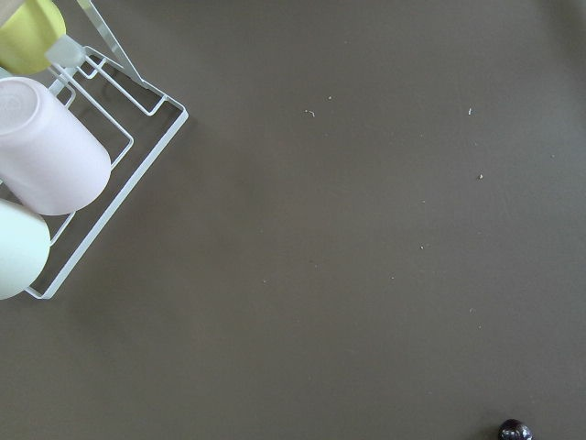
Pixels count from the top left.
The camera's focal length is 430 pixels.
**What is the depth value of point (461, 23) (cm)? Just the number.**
46.7

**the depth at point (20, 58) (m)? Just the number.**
0.341

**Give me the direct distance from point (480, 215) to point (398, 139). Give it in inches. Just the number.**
4.4

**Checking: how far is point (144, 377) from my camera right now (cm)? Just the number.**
38.5

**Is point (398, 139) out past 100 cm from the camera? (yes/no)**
no

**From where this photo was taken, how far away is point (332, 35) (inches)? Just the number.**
18.2

